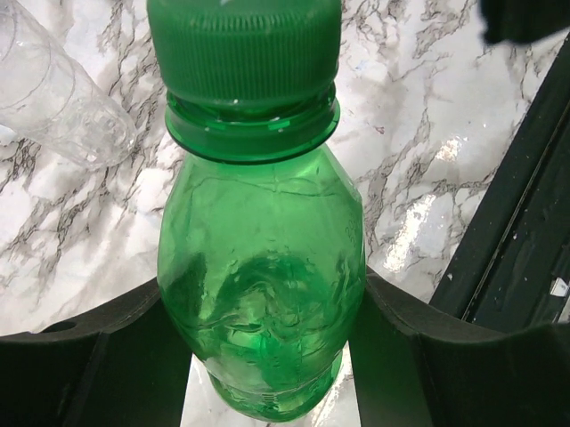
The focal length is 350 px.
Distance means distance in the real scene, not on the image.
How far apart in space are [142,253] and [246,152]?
26.7 centimetres

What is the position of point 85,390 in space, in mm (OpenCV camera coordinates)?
(-36, 31, 62)

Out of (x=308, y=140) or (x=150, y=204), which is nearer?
(x=308, y=140)

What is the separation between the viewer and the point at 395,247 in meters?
0.301

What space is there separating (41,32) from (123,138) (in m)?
0.106

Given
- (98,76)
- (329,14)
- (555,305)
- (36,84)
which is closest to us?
(329,14)

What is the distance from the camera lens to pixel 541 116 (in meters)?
0.319

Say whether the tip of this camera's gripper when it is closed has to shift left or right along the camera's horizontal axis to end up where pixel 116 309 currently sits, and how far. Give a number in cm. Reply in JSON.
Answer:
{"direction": "left", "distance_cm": 3.7}

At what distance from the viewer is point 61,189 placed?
310 mm

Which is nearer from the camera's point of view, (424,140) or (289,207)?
(289,207)

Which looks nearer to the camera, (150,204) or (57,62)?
(57,62)

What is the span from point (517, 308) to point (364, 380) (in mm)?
258

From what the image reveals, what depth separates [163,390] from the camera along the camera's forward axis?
0.098 metres

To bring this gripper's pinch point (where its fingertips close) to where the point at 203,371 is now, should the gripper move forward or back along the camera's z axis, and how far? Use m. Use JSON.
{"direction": "forward", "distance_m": 0.137}

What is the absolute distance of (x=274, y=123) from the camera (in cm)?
6.2

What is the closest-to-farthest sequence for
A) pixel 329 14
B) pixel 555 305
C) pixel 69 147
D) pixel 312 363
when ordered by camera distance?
pixel 329 14 → pixel 312 363 → pixel 69 147 → pixel 555 305

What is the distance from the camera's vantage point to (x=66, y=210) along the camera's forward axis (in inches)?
12.08

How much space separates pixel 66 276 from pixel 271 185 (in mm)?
299

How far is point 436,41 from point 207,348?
0.355m

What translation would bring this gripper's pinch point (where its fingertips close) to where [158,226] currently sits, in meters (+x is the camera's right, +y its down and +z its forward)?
(-0.107, -0.011, 0.156)

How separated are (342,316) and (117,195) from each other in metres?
0.278

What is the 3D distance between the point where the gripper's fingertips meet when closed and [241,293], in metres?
0.073

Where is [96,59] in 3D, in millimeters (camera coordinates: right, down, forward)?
(-182, -152, 329)

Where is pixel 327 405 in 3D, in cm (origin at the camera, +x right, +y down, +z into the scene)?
(3.3, 15.3, 28.2)

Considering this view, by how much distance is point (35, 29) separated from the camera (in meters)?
0.188

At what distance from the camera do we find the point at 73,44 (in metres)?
0.332

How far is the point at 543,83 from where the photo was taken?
0.324 metres
